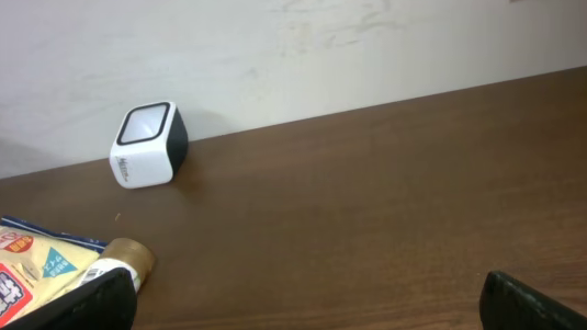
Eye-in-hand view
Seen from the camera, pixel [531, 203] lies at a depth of 33.7 cm.
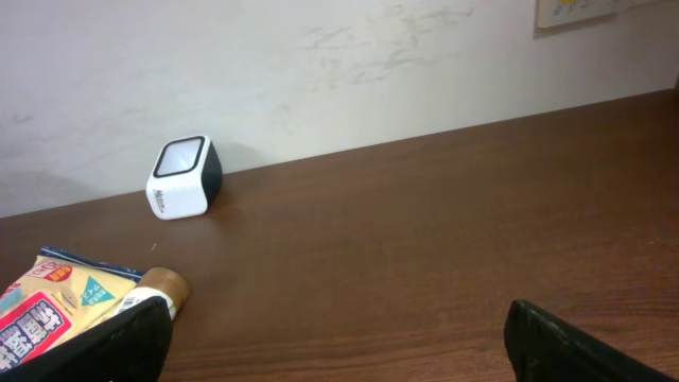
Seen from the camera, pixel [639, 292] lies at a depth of 27.1 cm.
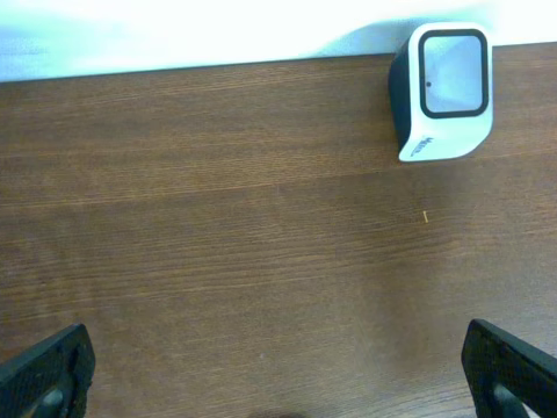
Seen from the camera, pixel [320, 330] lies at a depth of 38.4 cm.
